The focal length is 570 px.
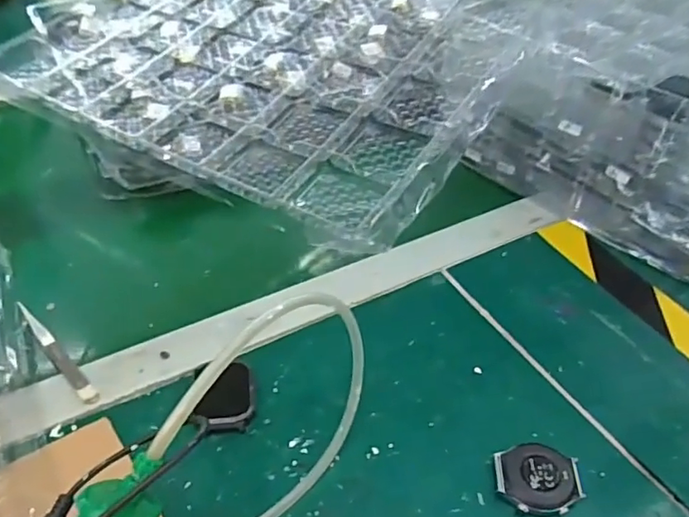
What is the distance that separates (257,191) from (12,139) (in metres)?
0.369

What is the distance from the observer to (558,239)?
0.519m

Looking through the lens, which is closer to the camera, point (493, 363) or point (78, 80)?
point (493, 363)

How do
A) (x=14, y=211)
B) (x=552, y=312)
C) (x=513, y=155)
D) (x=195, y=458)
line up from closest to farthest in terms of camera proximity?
1. (x=195, y=458)
2. (x=552, y=312)
3. (x=513, y=155)
4. (x=14, y=211)

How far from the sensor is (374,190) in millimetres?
422

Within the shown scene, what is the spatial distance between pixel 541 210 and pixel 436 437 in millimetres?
267

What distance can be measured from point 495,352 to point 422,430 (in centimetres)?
9.0

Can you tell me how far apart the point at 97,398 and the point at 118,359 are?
0.108 feet

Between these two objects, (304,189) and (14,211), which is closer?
(304,189)

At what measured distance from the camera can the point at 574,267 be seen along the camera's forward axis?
19.40 inches

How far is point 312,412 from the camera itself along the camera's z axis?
1.211 ft

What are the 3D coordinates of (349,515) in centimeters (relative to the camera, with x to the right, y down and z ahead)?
(0.3, 15.3, 31.6)

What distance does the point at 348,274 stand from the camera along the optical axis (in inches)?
18.25

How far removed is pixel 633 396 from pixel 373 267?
0.711 feet

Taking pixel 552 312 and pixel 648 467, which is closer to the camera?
pixel 648 467

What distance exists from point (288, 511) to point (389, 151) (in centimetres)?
27.0

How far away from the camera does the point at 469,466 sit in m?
0.344

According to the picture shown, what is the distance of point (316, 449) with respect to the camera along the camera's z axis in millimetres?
347

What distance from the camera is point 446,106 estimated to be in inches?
18.48

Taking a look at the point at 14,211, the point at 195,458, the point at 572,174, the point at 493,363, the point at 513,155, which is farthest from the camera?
the point at 14,211

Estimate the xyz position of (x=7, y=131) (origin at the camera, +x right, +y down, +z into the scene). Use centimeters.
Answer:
(-36.3, -13.1, 63.8)

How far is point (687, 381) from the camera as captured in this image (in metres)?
0.400

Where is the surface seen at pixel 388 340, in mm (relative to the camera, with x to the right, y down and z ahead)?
(33, 63, 416)
